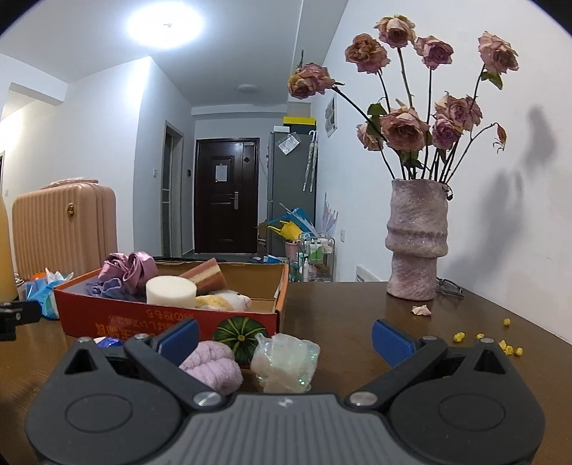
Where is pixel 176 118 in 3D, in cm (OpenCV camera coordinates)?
(-162.0, -205.5, 330.0)

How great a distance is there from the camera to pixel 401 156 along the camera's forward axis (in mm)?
430

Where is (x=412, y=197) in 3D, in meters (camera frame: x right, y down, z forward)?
(0.231, -0.110, 0.442)

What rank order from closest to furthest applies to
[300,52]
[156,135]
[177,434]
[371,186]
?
[177,434] < [371,186] < [300,52] < [156,135]

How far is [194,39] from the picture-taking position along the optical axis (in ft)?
6.223

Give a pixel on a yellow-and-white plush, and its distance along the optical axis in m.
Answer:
(223, 300), 0.316 m

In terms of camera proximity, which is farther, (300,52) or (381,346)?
(300,52)

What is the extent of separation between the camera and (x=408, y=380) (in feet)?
0.204

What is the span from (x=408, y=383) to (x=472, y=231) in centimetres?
64.1

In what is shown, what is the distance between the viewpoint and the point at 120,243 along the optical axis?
7.903 ft

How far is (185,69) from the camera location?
99.79 inches

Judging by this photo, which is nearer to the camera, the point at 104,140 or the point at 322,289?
the point at 322,289

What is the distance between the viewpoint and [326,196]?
2381 mm

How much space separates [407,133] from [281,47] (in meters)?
2.780

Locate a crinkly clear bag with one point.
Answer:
(286, 361)

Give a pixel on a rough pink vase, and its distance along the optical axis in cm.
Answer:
(416,240), 44.8 cm

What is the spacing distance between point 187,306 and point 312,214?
109.07 inches

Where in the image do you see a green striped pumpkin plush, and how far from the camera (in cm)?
(237, 334), 25.5 cm

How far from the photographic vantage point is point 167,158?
3.388 metres

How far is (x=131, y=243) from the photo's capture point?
242.4 cm

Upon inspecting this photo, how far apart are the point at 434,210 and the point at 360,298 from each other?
0.720ft
